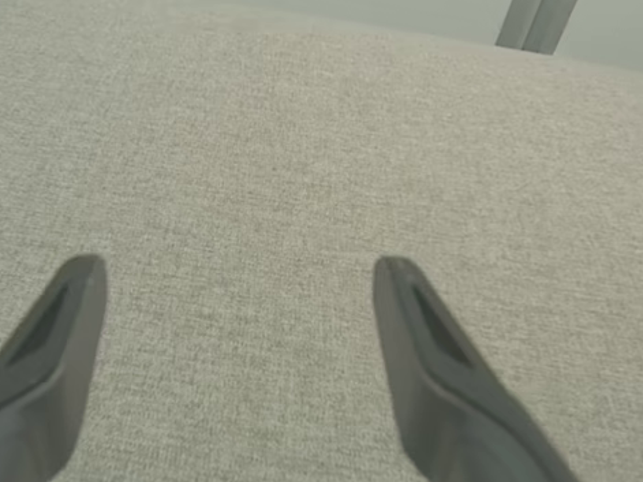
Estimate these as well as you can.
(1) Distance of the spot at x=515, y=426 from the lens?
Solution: By my estimate, the spot at x=515, y=426 is 7.8 centimeters from the camera.
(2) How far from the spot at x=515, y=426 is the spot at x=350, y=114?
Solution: A string stretched from the spot at x=350, y=114 to the spot at x=515, y=426 would measure 25.7 centimeters.
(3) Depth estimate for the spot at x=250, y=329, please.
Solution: In camera coordinates, the spot at x=250, y=329 has a depth of 20.9 centimeters.
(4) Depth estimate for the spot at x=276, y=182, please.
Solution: The spot at x=276, y=182 sits 26.8 centimeters from the camera.
